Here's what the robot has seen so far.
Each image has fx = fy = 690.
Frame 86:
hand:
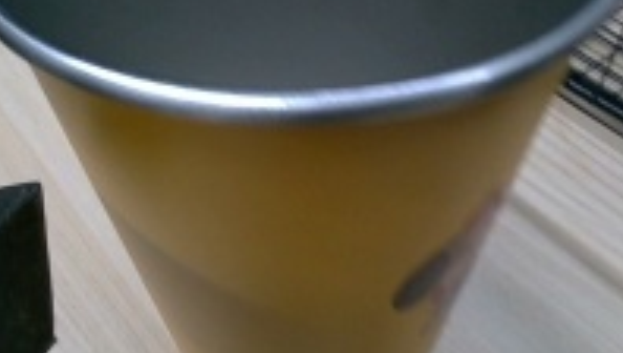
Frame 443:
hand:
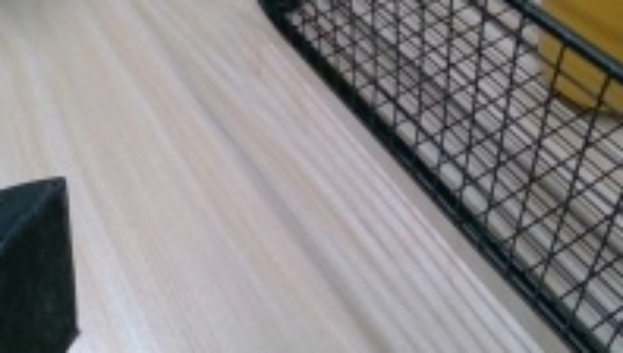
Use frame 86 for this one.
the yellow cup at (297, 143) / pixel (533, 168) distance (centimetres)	16
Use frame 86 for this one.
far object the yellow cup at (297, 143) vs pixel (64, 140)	pixel (64, 140)
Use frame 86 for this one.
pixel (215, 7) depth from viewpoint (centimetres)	14
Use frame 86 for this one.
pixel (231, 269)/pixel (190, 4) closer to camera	pixel (231, 269)
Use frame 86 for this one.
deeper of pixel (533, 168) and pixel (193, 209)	pixel (533, 168)
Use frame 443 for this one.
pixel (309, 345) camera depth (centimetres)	23
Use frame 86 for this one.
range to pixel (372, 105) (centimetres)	6
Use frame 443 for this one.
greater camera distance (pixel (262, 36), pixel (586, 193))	pixel (262, 36)
